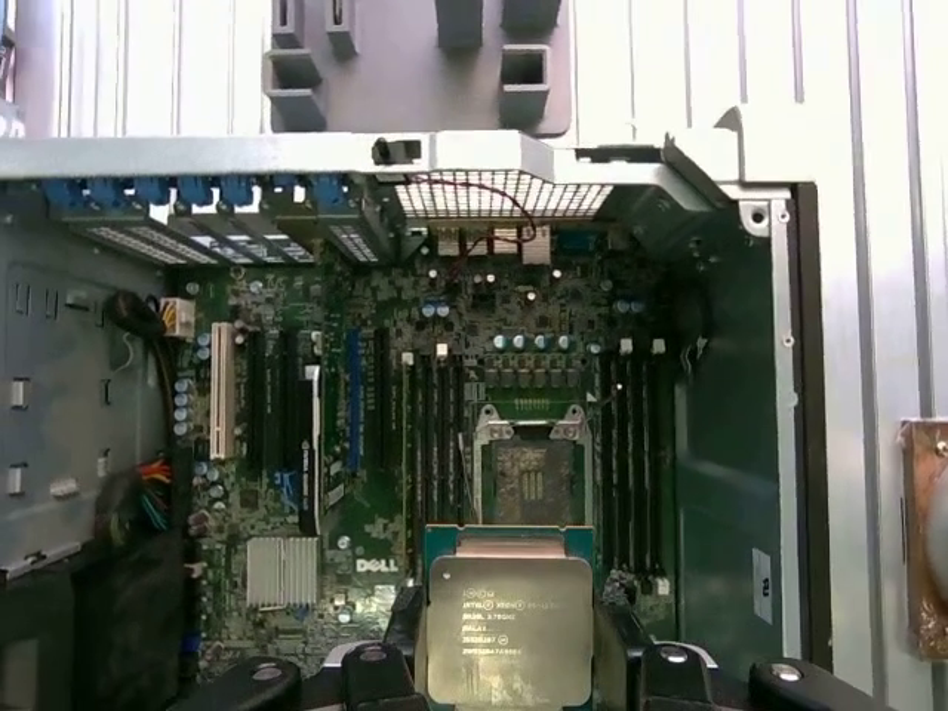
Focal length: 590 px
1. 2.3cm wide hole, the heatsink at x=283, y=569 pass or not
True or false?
False
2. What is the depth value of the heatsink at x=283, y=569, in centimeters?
Somewhere near 36.4cm.
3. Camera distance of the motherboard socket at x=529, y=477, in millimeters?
I'd say 374mm.
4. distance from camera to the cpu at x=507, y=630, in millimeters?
151mm or so.
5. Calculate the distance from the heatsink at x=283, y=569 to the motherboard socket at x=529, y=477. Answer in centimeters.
Close to 16.4cm.
